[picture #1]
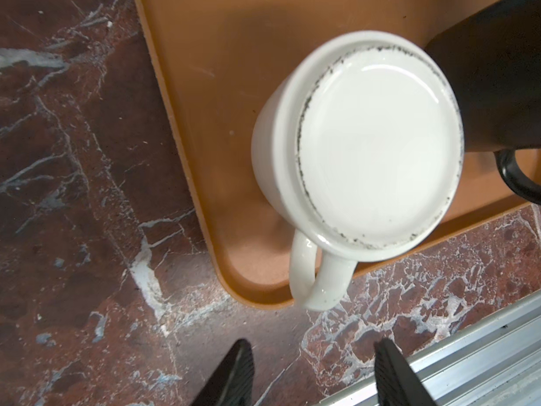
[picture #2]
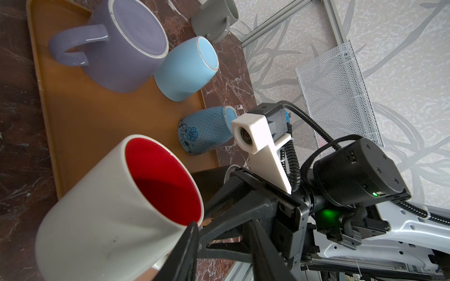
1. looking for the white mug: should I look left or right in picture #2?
left
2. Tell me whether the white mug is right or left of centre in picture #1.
right
